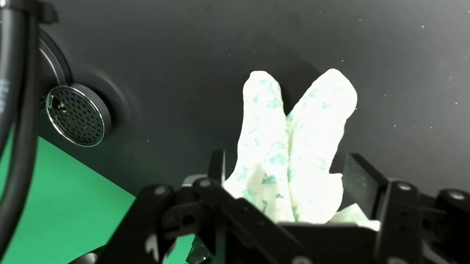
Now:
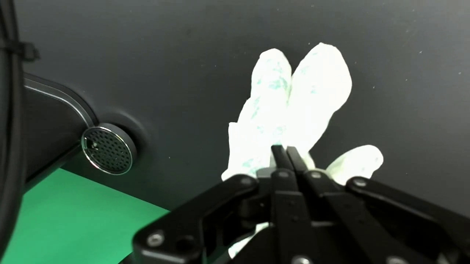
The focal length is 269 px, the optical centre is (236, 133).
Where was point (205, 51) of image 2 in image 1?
[221, 35]
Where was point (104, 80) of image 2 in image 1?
[91, 34]
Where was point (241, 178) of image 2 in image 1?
on the gripper
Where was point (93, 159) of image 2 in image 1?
[57, 122]
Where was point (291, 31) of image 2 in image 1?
[327, 41]
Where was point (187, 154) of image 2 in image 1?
[168, 142]
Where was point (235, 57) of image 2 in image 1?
[255, 51]
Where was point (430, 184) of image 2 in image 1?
hidden
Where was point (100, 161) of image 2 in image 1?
[64, 126]
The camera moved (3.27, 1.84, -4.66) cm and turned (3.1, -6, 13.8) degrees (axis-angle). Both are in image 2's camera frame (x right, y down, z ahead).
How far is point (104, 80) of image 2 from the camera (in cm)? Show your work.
In image 1: (91, 34)
Lens distortion: small
Corrected for the turn = (91, 34) rotated by (-3.1, 6, -13.8) degrees = (111, 86)
Shift in x = 111 - 104 = 7 px, too small to triangulate
Depth ≈ 41.2 cm
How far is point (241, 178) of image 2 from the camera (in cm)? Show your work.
In image 1: it moves with the camera, so can't triangulate
Depth ≈ 12.0 cm
